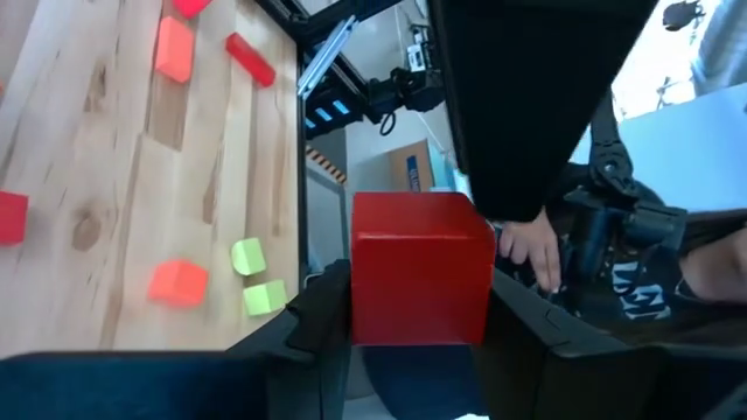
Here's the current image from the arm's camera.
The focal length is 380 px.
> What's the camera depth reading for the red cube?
Roughly 8.2cm
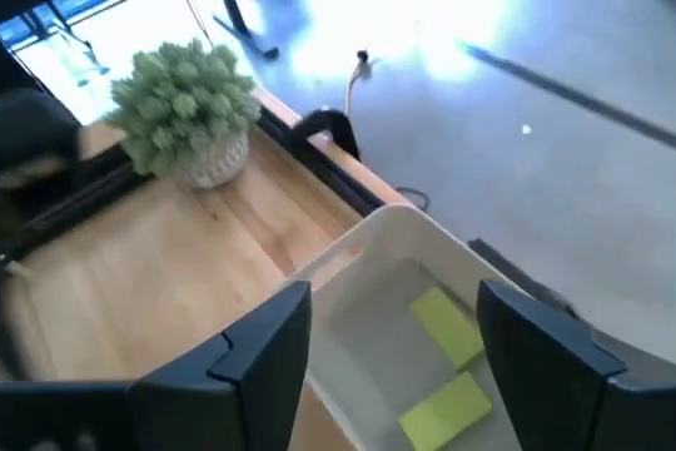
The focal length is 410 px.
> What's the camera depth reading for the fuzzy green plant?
Roughly 36.9cm
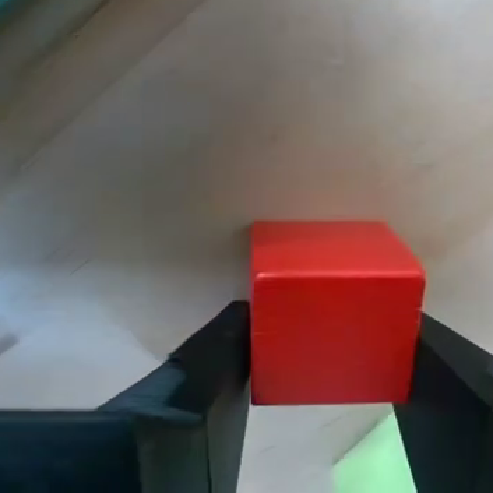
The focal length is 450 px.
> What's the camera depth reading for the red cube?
Roughly 8.0cm
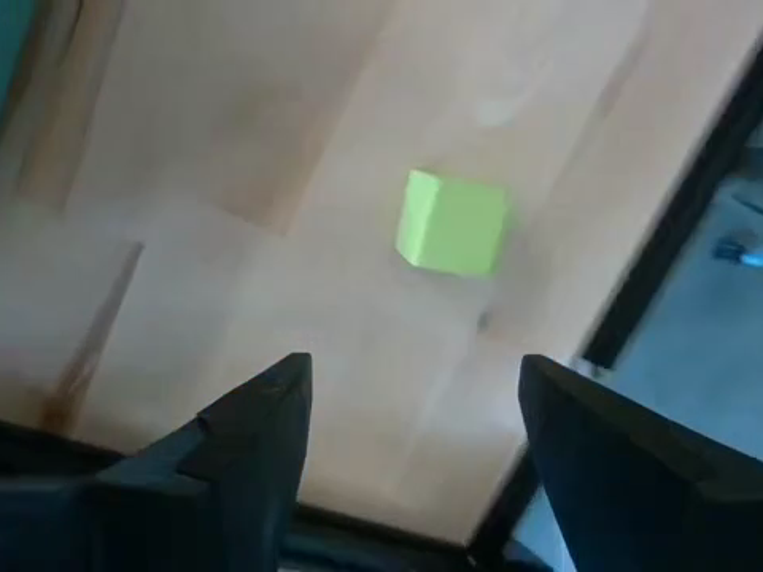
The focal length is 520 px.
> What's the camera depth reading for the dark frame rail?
Roughly 21.9cm
